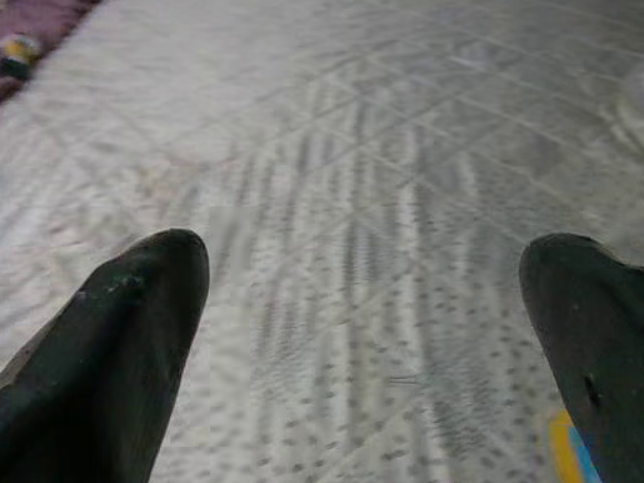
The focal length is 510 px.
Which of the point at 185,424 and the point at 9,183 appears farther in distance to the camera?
the point at 9,183

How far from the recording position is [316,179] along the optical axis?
0.63 meters

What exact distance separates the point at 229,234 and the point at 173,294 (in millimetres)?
502

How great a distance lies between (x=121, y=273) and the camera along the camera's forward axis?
76 millimetres

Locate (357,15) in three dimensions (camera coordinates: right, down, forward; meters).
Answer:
(0.067, -0.434, 0.961)

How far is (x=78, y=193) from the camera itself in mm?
663

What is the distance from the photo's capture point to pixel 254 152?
2.248 feet

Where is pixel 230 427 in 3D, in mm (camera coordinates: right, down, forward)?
(-75, 153, 425)

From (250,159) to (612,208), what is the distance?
1.450ft

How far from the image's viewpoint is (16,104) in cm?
84.7

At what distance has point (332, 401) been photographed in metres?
0.43

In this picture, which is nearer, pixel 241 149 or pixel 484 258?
pixel 484 258

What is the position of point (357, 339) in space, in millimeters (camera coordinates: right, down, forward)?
(32, 90, 470)

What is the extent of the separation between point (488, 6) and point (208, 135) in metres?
0.60

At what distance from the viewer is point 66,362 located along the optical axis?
0.06 metres

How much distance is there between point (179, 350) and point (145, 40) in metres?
1.01

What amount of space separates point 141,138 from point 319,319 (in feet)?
1.39

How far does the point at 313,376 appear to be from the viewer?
0.45 meters

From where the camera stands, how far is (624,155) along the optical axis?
0.62 meters

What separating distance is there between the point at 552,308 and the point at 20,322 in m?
0.56

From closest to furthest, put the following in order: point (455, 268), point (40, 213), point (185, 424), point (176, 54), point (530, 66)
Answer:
point (185, 424) → point (455, 268) → point (40, 213) → point (530, 66) → point (176, 54)

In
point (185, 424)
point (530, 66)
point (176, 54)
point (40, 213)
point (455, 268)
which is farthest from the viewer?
point (176, 54)
